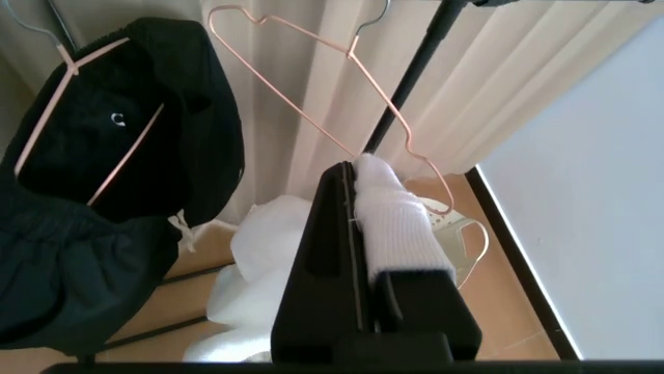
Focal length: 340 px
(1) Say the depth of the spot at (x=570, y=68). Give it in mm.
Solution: 1088 mm
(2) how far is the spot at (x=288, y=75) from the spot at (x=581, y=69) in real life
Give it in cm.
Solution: 100.8 cm
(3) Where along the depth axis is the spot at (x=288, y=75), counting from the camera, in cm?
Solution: 75.1 cm
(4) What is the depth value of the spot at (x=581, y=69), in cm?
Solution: 111.3 cm
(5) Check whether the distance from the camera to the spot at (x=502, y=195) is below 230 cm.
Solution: yes
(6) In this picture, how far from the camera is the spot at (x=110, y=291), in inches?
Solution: 16.1 in
